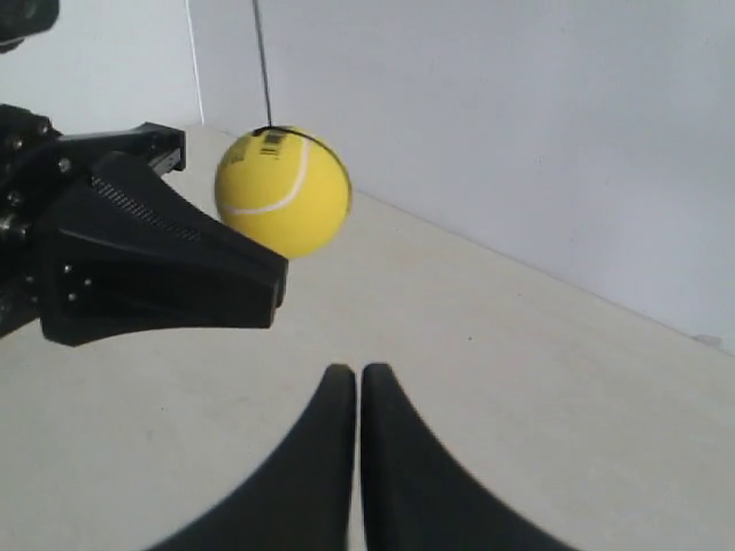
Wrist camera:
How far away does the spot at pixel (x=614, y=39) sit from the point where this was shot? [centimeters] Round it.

Approx. 42 cm

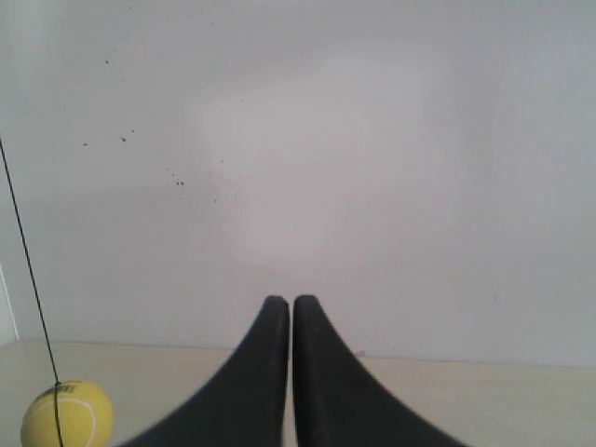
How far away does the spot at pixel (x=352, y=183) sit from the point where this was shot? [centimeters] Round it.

Approx. 68 cm

